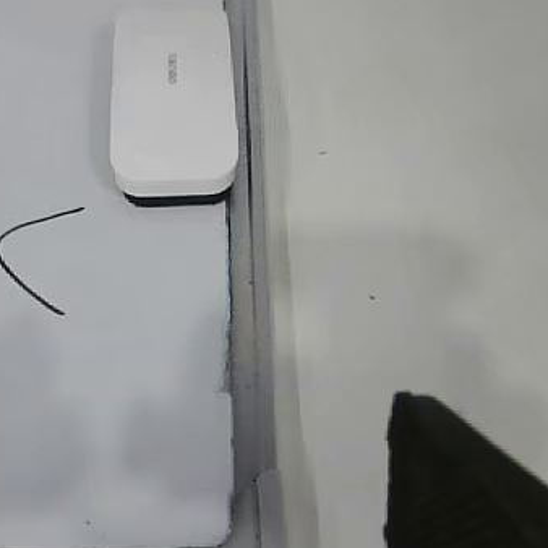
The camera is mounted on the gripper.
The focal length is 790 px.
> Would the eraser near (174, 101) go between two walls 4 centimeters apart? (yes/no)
No
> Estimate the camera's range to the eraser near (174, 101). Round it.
The eraser near (174, 101) sits 39 centimeters from the camera.
